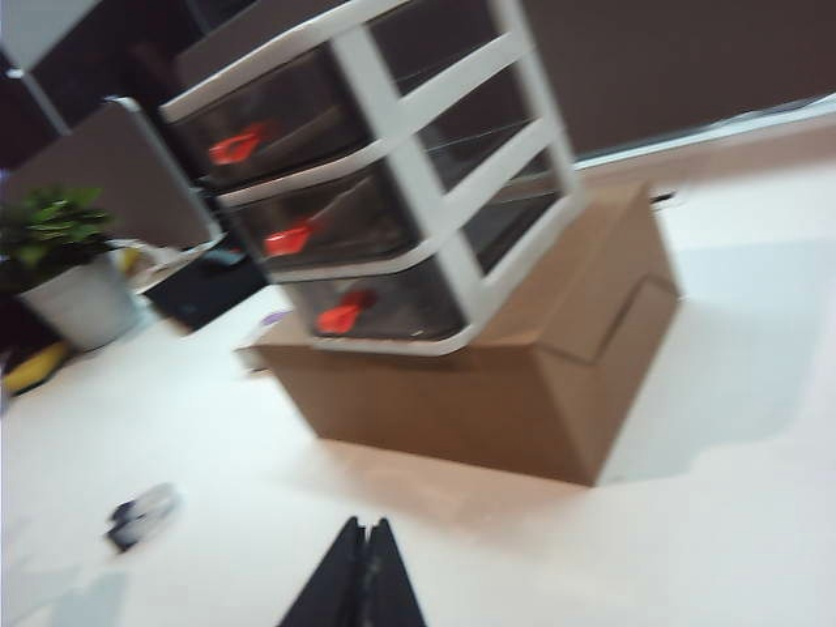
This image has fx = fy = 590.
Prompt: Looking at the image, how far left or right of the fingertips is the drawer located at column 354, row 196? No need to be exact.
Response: 1 inch left.

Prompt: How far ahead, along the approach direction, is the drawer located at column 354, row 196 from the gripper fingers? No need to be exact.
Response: Roughly 7 inches.

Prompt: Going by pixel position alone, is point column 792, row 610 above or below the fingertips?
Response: In the camera image, point column 792, row 610 is below the fingertips.

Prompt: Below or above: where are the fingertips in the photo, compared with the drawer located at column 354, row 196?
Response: In the photo, the fingertips are below the drawer located at column 354, row 196.

